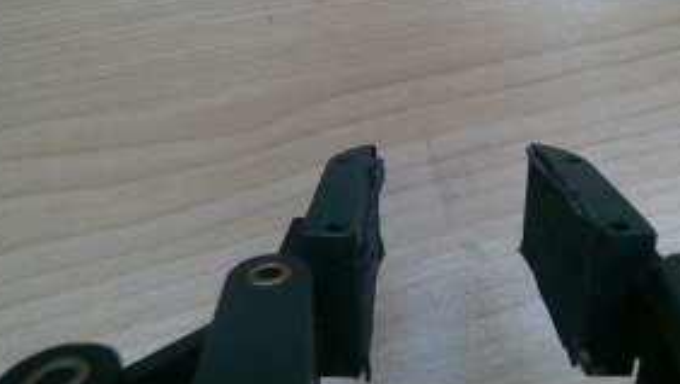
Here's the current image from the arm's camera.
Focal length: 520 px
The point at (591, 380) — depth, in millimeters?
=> Its depth is about 120 mm.
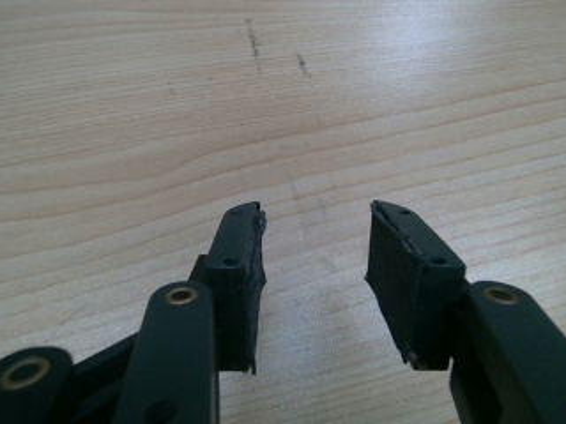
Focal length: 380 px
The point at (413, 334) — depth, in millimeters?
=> Its depth is about 78 mm.
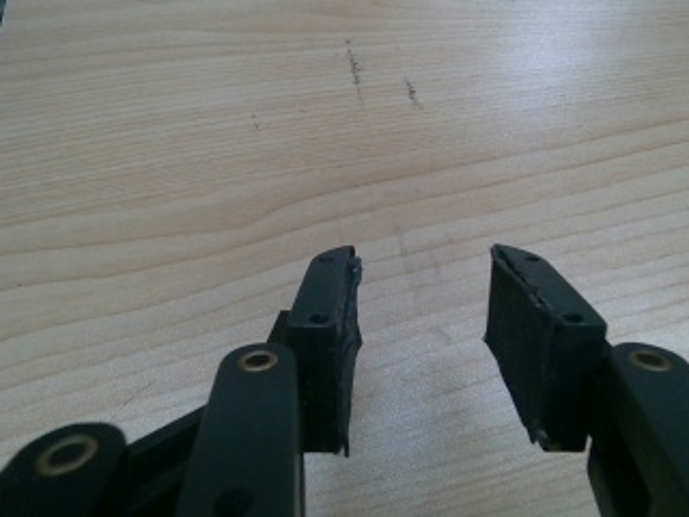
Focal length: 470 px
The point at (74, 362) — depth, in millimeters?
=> Its depth is about 138 mm.
